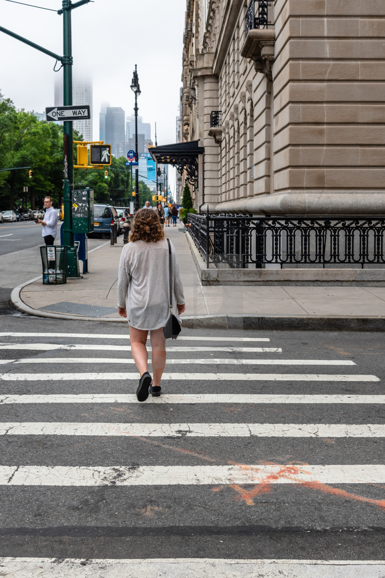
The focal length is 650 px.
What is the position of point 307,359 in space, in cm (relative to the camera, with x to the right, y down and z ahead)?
(140, 86, 787)

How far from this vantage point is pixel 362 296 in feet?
39.5

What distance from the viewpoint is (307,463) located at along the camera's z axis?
4515 millimetres

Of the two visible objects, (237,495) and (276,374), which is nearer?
(237,495)

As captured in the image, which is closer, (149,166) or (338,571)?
(338,571)

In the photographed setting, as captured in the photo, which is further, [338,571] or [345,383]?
[345,383]

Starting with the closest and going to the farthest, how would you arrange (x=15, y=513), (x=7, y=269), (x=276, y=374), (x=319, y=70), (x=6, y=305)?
1. (x=15, y=513)
2. (x=276, y=374)
3. (x=6, y=305)
4. (x=319, y=70)
5. (x=7, y=269)

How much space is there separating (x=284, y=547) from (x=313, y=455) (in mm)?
1381

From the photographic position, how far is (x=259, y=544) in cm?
339

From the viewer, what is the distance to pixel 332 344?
351 inches

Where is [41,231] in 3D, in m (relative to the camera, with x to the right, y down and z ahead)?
(-9.58, -3.62, 41.06)

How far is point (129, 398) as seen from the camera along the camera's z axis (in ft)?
20.3

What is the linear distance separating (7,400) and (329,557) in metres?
3.73

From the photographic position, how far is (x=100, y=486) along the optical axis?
13.5 ft

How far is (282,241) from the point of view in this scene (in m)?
14.8

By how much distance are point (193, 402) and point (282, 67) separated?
39.5 feet

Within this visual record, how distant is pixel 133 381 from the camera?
6819 mm

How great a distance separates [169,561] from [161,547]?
0.15 metres

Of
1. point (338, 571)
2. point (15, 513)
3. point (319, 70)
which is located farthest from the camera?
point (319, 70)

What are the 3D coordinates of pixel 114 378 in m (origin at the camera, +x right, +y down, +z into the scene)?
(-0.84, 0.96, 6.92)

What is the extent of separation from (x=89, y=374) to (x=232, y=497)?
342cm

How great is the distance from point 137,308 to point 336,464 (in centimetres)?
242

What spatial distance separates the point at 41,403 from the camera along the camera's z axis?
5998 millimetres
